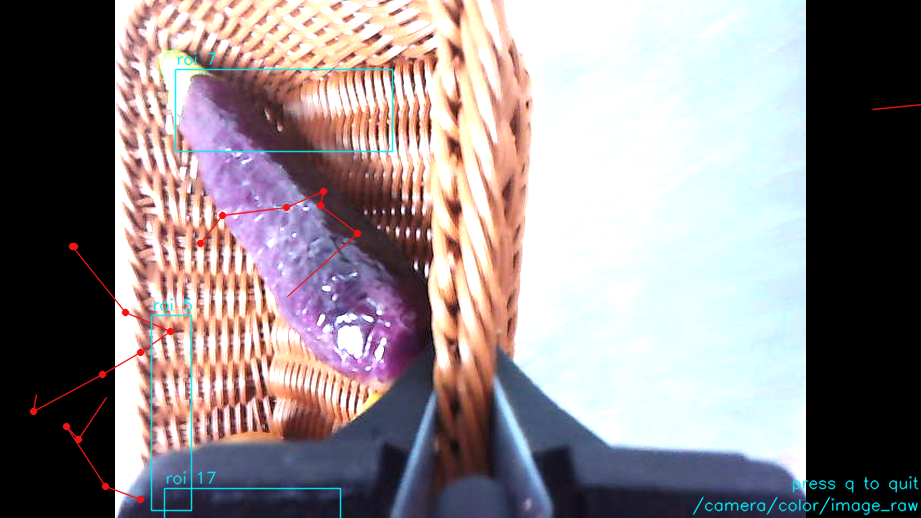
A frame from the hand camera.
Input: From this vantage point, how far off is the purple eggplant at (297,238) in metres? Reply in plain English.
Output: Maybe 0.154m.
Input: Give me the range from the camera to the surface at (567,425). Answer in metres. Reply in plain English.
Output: I'd estimate 0.087m.
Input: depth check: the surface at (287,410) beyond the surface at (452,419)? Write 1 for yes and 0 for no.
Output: 1
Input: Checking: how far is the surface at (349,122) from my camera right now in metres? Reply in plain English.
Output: Looks like 0.201m.
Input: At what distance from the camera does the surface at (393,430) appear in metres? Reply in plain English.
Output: The surface at (393,430) sits about 0.083m away.
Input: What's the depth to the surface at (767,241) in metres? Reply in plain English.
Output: Maybe 0.281m.
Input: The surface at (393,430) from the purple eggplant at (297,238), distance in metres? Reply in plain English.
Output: Estimated: 0.090m.
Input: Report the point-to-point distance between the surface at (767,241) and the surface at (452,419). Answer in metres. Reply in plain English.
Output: I get 0.256m.
